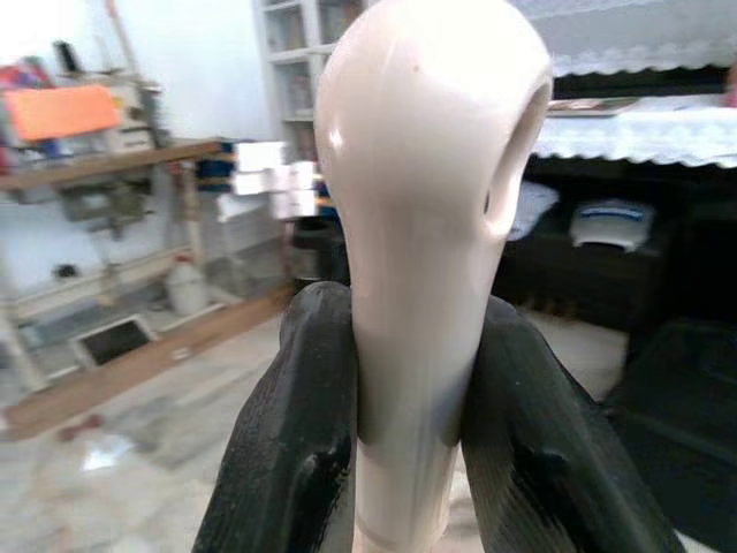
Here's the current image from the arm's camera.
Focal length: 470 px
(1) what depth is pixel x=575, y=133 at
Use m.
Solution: 1.086 m.
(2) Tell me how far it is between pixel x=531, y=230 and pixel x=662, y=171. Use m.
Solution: 0.300 m.
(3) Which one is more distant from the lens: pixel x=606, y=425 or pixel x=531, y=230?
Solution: Pixel x=531, y=230.
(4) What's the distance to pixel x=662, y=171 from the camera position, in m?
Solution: 1.007 m.
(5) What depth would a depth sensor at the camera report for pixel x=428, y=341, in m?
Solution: 0.068 m.
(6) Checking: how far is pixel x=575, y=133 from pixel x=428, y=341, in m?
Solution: 1.169 m.
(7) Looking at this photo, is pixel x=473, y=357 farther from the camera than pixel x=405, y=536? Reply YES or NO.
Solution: NO.
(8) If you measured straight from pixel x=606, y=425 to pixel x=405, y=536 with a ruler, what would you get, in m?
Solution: 0.058 m.
